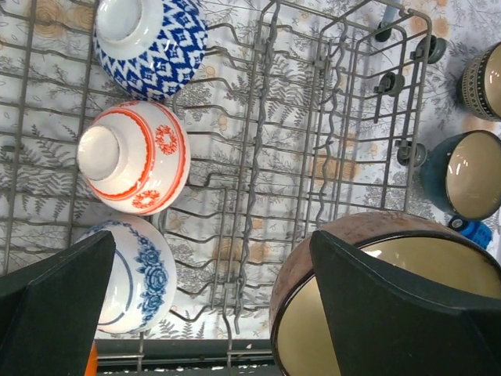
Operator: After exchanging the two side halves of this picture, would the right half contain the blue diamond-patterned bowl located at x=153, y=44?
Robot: yes
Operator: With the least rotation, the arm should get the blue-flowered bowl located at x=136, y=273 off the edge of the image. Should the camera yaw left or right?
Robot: right
